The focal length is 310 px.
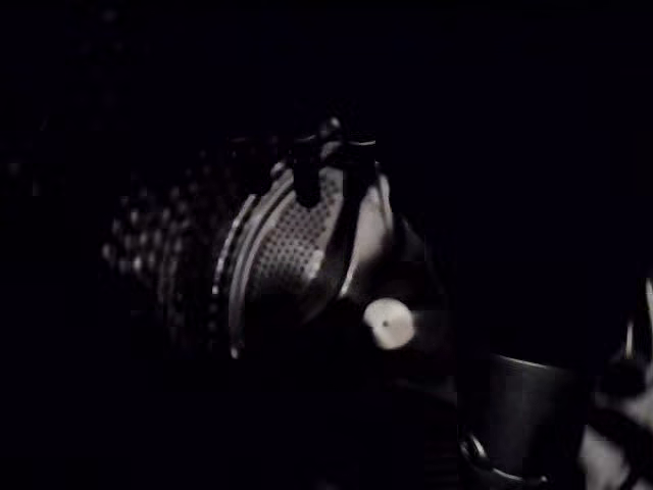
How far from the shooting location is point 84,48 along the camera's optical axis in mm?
69

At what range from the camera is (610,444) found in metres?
0.047

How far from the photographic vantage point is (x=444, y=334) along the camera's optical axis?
4.42 inches

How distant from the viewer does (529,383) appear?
0.134 feet

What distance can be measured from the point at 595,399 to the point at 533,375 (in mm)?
21

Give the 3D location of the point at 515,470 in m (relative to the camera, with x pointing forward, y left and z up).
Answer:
(0.043, -0.025, -0.030)

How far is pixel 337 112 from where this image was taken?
101 millimetres

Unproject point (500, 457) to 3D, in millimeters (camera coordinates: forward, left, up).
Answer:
(44, -24, -29)

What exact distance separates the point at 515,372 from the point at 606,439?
0.023 metres

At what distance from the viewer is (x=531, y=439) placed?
0.041 m

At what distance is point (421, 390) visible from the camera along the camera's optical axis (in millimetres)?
110

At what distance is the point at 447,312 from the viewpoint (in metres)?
0.109

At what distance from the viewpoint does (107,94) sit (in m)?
0.078

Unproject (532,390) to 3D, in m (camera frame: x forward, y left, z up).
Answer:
(0.041, -0.026, -0.018)
